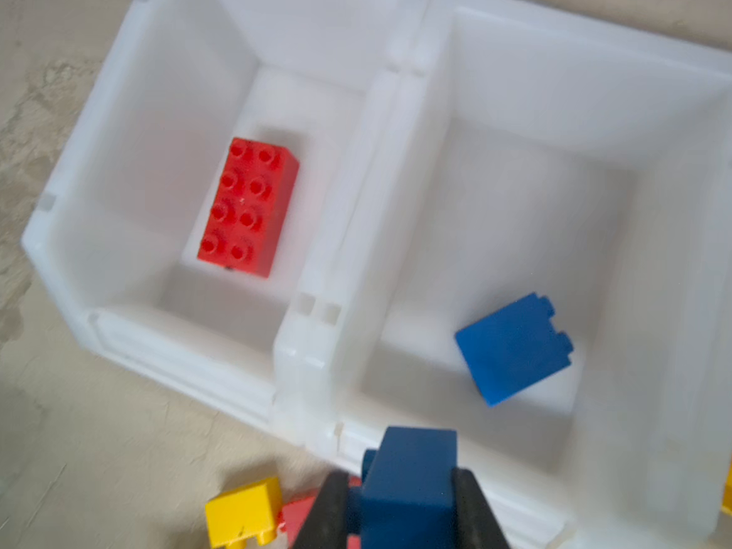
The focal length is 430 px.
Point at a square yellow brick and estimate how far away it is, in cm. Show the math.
Position in the image: (240, 514)
Edges: (208, 529), (280, 507)
Apparent size = sqrt((280 - 208)^2 + (529 - 507)^2) = 75 px
Physical size: about 3.5 cm
Distance = focal length * physical size / apparent size = 430 * 3.5 / 75 = 20.1 cm
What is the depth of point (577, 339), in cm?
20.5
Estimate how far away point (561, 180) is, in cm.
21.9
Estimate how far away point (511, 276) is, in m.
0.213
